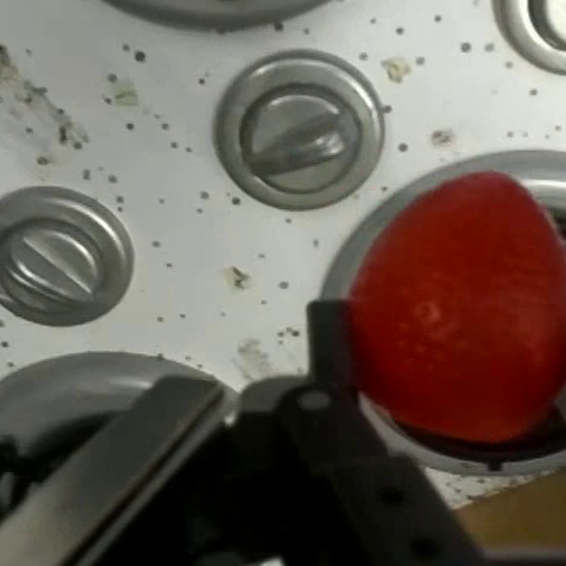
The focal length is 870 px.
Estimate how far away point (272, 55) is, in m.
0.273
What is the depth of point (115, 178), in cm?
29.3
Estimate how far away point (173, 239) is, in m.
0.303
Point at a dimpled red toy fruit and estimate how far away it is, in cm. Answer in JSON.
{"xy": [464, 306], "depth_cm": 14.6}
